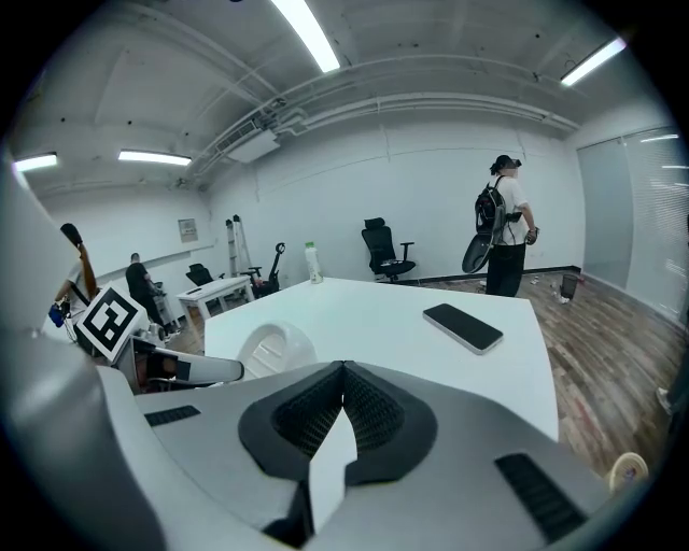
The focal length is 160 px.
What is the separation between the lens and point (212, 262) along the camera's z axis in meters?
3.31

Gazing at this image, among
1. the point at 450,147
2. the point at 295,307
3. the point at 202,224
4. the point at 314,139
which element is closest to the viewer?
the point at 295,307

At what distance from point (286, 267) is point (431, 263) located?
8.560 ft

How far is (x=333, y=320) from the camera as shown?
0.43 m

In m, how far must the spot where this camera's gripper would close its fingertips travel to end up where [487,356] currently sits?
0.26

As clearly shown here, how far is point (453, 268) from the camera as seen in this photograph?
2382 millimetres

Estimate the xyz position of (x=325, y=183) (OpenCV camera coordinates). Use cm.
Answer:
(-33.0, -158.9, 245.7)

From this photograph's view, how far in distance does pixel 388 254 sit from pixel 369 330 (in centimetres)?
220.4

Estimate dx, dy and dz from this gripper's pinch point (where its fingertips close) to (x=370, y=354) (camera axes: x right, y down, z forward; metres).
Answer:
(0.053, 0.084, 0.170)

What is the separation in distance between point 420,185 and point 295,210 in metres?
2.11

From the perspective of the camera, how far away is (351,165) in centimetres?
228.1

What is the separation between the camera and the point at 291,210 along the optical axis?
8.922 ft

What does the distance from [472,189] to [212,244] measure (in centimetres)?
544.5

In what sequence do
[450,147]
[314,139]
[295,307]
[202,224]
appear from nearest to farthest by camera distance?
[295,307] → [450,147] → [314,139] → [202,224]

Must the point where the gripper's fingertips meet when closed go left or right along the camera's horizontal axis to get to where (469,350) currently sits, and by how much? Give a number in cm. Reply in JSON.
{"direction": "right", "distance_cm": 21.3}

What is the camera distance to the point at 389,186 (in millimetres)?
2257

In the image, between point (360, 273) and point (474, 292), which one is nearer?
point (474, 292)

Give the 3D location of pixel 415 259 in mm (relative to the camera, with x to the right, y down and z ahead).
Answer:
(1123, -311, 2498)

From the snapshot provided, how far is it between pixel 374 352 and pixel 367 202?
8.299 feet

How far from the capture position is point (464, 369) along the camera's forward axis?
192mm

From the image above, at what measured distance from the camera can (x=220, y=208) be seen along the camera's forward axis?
10.104 feet

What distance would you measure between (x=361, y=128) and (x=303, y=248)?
7.477ft

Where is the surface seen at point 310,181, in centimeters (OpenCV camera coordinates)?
(-59.7, -167.2, 249.7)

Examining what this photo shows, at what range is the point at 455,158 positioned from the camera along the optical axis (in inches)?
73.28

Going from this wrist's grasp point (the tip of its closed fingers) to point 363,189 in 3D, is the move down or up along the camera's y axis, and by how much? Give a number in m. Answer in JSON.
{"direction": "up", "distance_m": 1.460}

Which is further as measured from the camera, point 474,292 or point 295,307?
point 474,292

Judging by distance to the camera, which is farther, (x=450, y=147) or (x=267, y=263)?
(x=267, y=263)
